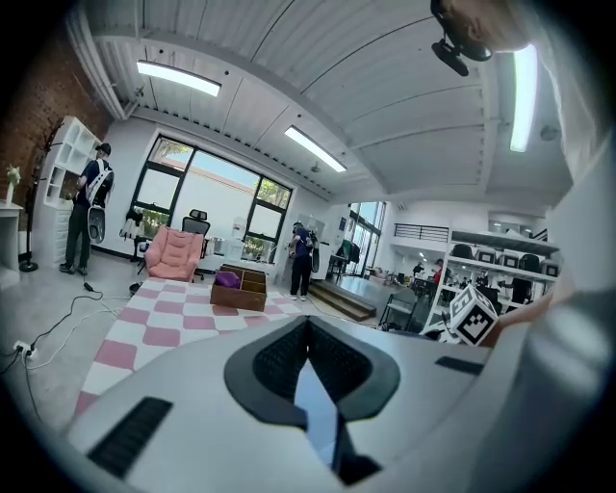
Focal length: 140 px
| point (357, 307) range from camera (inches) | 109.7 |
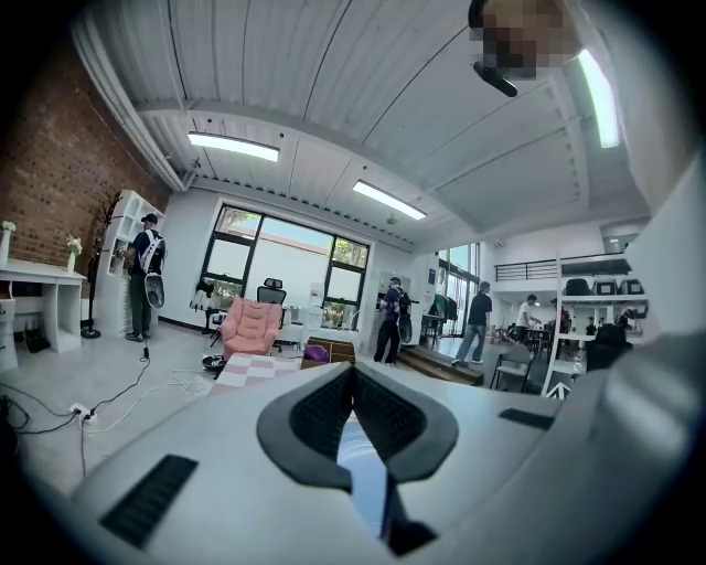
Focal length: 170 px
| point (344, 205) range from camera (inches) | 122.9 |
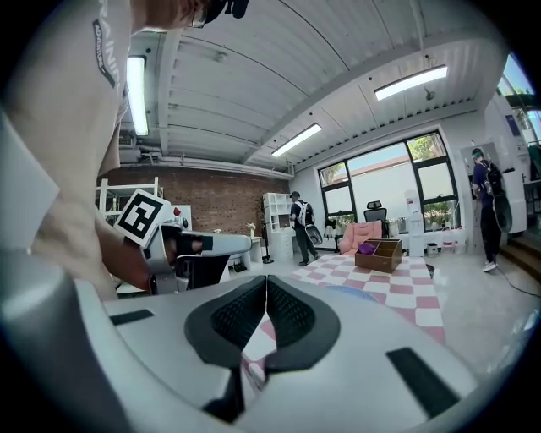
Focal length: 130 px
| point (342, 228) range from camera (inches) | 134.8 |
